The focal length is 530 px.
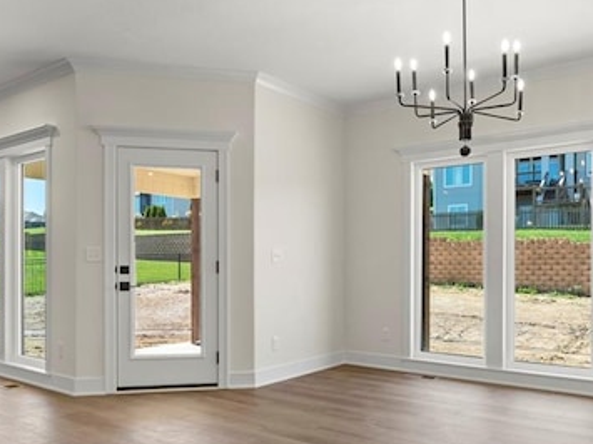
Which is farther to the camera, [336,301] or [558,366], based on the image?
[336,301]

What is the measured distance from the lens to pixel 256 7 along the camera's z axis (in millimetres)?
3911

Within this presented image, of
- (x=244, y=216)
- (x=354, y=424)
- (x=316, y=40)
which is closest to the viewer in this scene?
(x=354, y=424)

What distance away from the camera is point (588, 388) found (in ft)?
14.0

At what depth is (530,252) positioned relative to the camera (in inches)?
191

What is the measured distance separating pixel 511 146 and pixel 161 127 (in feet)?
10.8

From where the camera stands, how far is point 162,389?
5044 millimetres

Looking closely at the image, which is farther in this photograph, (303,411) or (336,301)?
(336,301)

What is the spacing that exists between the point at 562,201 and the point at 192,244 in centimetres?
349

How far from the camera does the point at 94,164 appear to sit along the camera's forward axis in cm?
516

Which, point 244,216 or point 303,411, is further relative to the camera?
point 244,216

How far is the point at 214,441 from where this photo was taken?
3.54 metres

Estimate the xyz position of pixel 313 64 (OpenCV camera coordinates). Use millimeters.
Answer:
(177, -1410, 4975)

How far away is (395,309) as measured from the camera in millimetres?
5705

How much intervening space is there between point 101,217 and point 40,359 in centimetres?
174

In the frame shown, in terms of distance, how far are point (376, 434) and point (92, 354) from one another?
2802 millimetres

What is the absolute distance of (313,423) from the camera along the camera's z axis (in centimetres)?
385

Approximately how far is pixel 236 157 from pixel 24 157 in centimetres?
233

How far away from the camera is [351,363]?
6002mm

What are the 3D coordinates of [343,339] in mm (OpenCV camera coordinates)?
(555, 1376, 6123)

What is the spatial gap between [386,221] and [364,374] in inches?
66.4

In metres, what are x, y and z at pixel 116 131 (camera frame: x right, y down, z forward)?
(-1.57, -0.79, 5.17)

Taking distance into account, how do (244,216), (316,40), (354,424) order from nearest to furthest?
(354,424)
(316,40)
(244,216)
